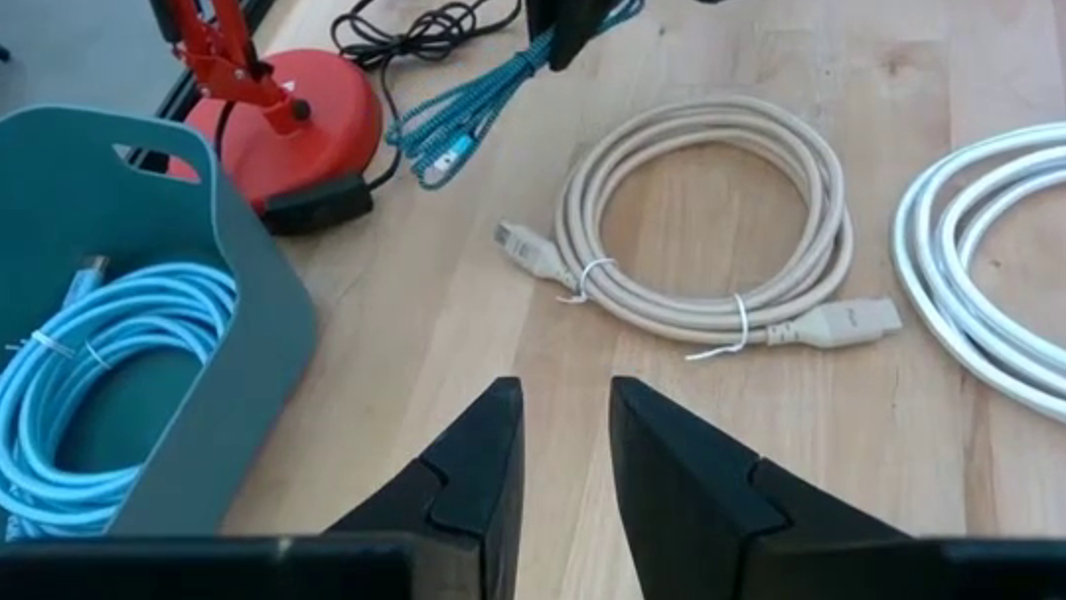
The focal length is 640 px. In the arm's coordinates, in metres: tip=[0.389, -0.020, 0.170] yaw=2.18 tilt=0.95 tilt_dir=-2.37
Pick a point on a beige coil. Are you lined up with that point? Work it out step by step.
Beige coil: at (715, 222)
Where the gripper would land if it went straight down: (630, 574)
Error right in the image ≈ 0.062 m
Error up in the image ≈ 0.162 m
Image right, in the arm's axes = (cos(yaw), sin(yaw)) = (cos(2.18), sin(2.18)) = (-0.572, 0.820)
Image up, in the arm's axes = (-sin(yaw), cos(yaw)) = (-0.820, -0.572)
Move = error right × image right + error up × image up = 0.062 × (-0.572, 0.820) + 0.162 × (-0.820, -0.572) = (-0.168, -0.042) m
Goal = tip + move = (0.389, -0.020) + (-0.168, -0.042) = (0.221, -0.062) m
Distance to move = √((-0.168)² + (-0.042)²) = 0.173 m
Lined up (within 0.02 m)? 0.173 ≥ 0.02, so no
